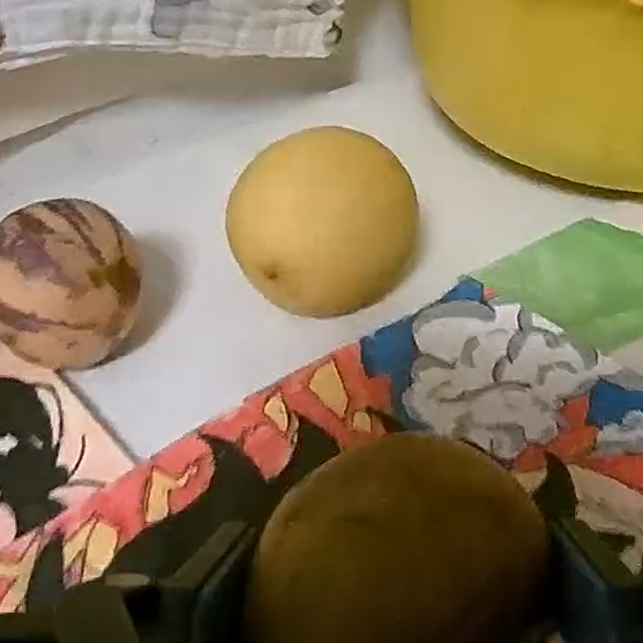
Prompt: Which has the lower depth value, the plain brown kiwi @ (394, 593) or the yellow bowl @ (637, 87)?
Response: the plain brown kiwi

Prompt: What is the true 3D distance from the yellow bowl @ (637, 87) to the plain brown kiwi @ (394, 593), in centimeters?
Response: 20.6 centimetres

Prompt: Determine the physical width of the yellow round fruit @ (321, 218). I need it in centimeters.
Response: 5.8 centimetres

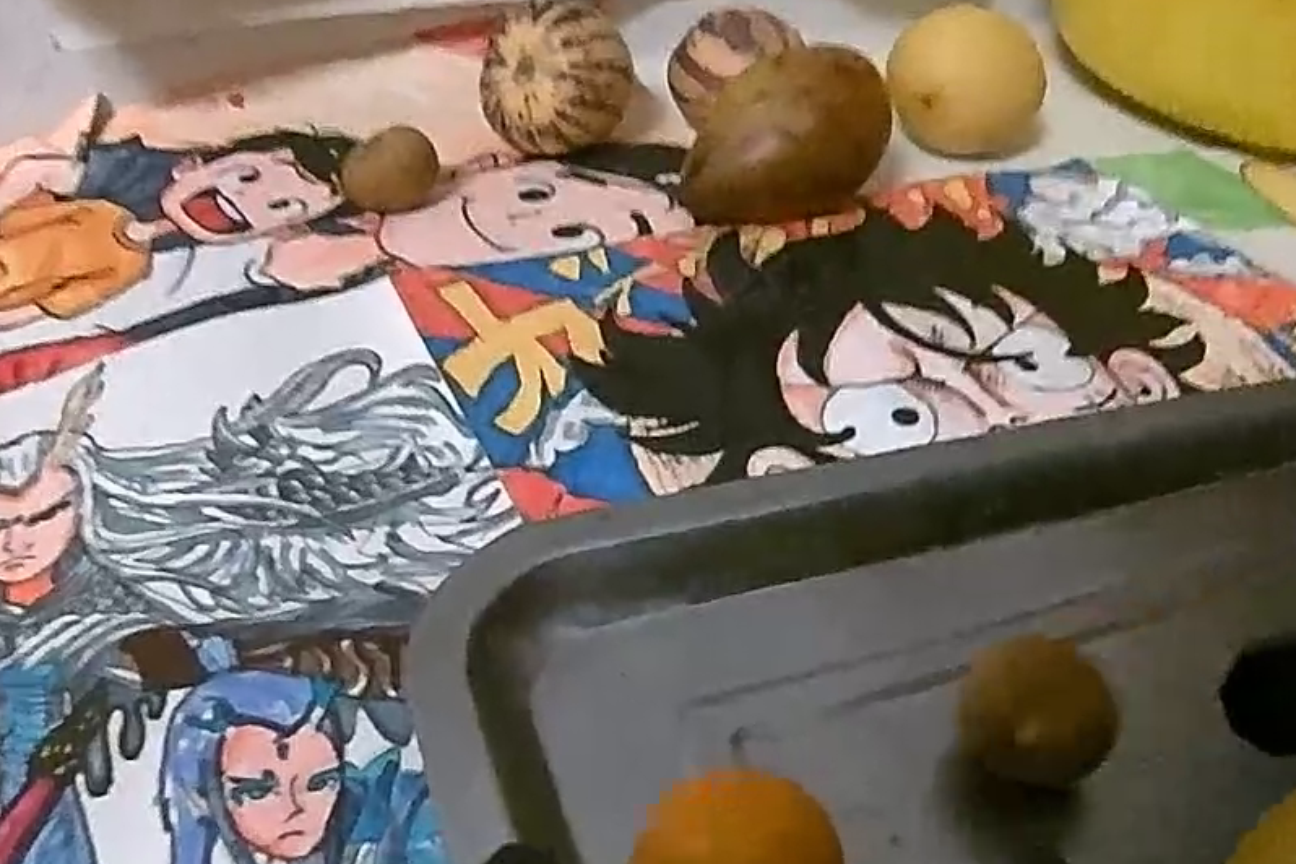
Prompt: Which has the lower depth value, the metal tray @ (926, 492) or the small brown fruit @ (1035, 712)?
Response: the small brown fruit

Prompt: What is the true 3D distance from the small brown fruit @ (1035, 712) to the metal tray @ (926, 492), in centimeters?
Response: 6.9 centimetres

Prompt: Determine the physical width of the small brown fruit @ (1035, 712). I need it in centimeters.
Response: 2.9 centimetres

